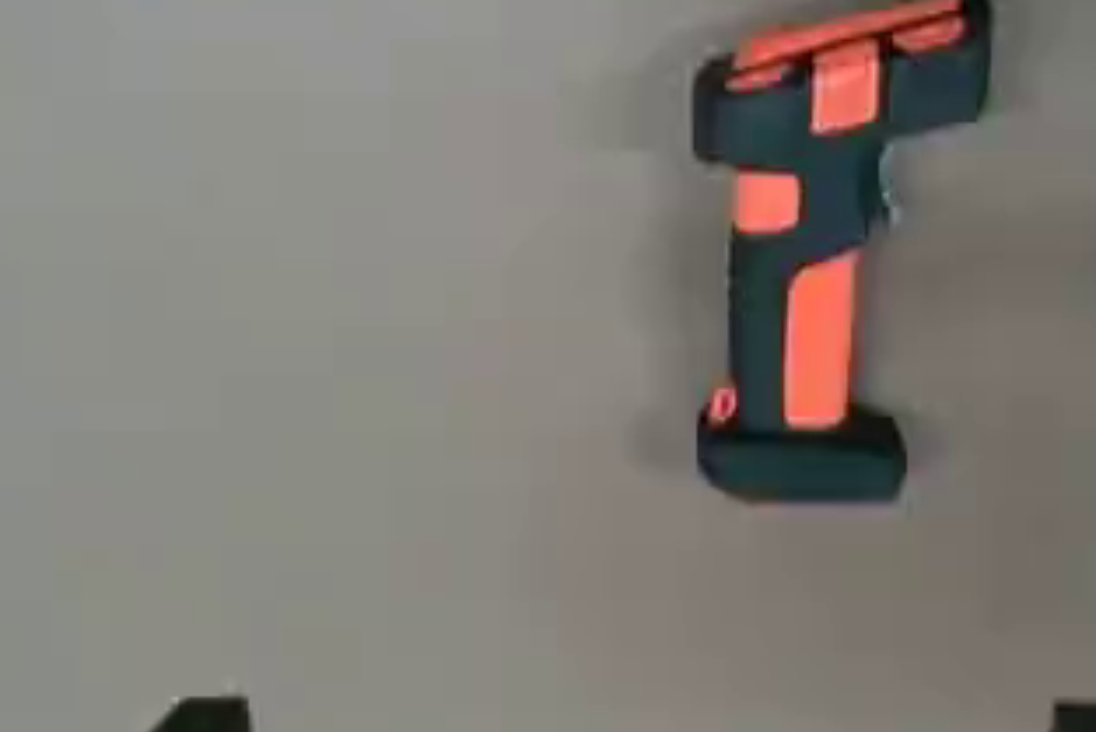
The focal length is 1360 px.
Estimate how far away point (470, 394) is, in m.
0.535
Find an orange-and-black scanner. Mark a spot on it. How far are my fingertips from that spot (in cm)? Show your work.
Where the fingertips would meet: at (659, 723), depth ≈ 15.6 cm
Orange-and-black scanner: at (800, 106), depth ≈ 44.7 cm
Forward = object depth - fingertip depth = 44.7 - 15.6 = 29.1 cm
Right of the fingertips ≈ 3.1 cm
Down from the fingertips ≈ -10.8 cm
Straight-line distance = √(forward² + right² + down²) = √(29.1² + 3.1² + (-10.8)²) = 31.2 cm
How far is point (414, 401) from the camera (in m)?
0.536
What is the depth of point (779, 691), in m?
0.579
